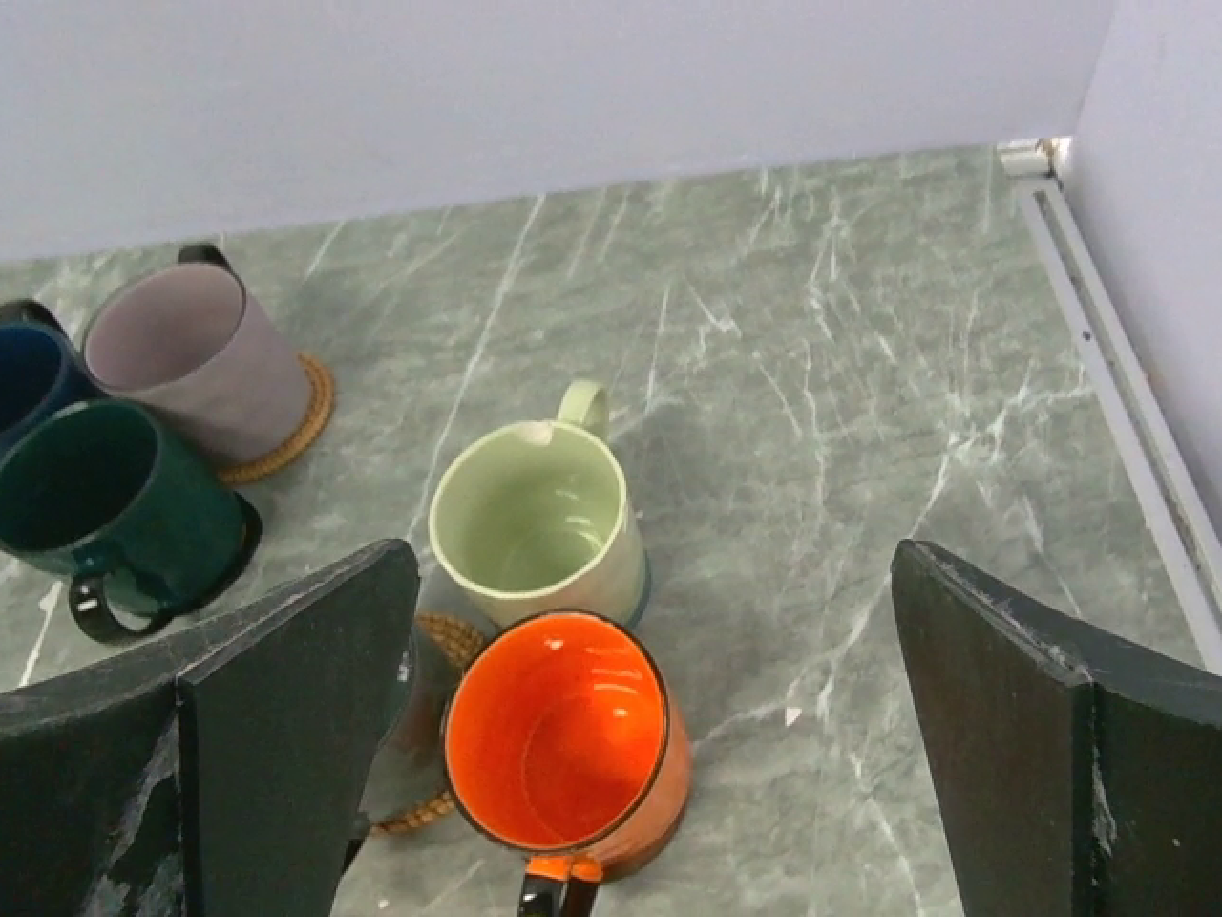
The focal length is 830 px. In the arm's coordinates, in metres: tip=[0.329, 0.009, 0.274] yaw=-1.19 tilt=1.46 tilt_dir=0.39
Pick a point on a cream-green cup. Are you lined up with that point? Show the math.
Cream-green cup: at (531, 520)
Going straight down, the gripper lands at: (735, 824)
Gap right in the picture ≈ -0.098 m
Gap up in the picture ≈ 0.139 m
Picture right, in the arm's axes = (cos(yaw), sin(yaw)) = (cos(-1.19), sin(-1.19)) = (0.372, -0.928)
Picture up, in the arm's axes = (-sin(yaw), cos(yaw)) = (0.928, 0.372)
Move = gap right × picture right + gap up × picture up = -0.098 × (0.372, -0.928) + 0.139 × (0.928, 0.372) = (0.093, 0.143) m
Target = tip + move = (0.329, 0.009) + (0.093, 0.143) = (0.422, 0.152) m
Distance to move = √(0.093² + 0.143²) = 0.171 m
Lined up (within 0.02 m)? 0.171 ≥ 0.02, so no
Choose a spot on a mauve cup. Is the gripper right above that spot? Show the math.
Mauve cup: at (239, 419)
Going straight down, the gripper lands at: (735, 824)
Gap right in the picture ≈ -0.266 m
Gap up in the picture ≈ 0.201 m
Picture right, in the arm's axes = (cos(yaw), sin(yaw)) = (cos(-1.19), sin(-1.19)) = (0.372, -0.928)
Picture up, in the arm's axes = (-sin(yaw), cos(yaw)) = (0.928, 0.372)
Move = gap right × picture right + gap up × picture up = -0.266 × (0.372, -0.928) + 0.201 × (0.928, 0.372) = (0.088, 0.322) m
Target = tip + move = (0.329, 0.009) + (0.088, 0.322) = (0.417, 0.331) m
Distance to move = √(0.088² + 0.322²) = 0.334 m
Lined up (within 0.02 m)? 0.334 ≥ 0.02, so no
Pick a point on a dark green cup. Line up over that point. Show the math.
Dark green cup: at (155, 533)
Going straight down, the gripper lands at: (735, 824)
Gap right in the picture ≈ -0.279 m
Gap up in the picture ≈ 0.124 m
Picture right, in the arm's axes = (cos(yaw), sin(yaw)) = (cos(-1.19), sin(-1.19)) = (0.372, -0.928)
Picture up, in the arm's axes = (-sin(yaw), cos(yaw)) = (0.928, 0.372)
Move = gap right × picture right + gap up × picture up = -0.279 × (0.372, -0.928) + 0.124 × (0.928, 0.372) = (0.011, 0.305) m
Target = tip + move = (0.329, 0.009) + (0.011, 0.305) = (0.340, 0.314) m
Distance to move = √(0.011² + 0.305²) = 0.305 m
Already lined up (within 0.02 m)? 0.305 ≥ 0.02, so no
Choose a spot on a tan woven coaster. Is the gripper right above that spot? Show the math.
Tan woven coaster: at (245, 472)
Going straight down, the gripper lands at: (735, 824)
Gap right in the picture ≈ -0.284 m
Gap up in the picture ≈ 0.194 m
Picture right, in the arm's axes = (cos(yaw), sin(yaw)) = (cos(-1.19), sin(-1.19)) = (0.372, -0.928)
Picture up, in the arm's axes = (-sin(yaw), cos(yaw)) = (0.928, 0.372)
Move = gap right × picture right + gap up × picture up = -0.284 × (0.372, -0.928) + 0.194 × (0.928, 0.372) = (0.074, 0.336) m
Target = tip + move = (0.329, 0.009) + (0.074, 0.336) = (0.403, 0.345) m
Distance to move = √(0.074² + 0.336²) = 0.344 m
Lined up (within 0.02 m)? 0.344 ≥ 0.02, so no
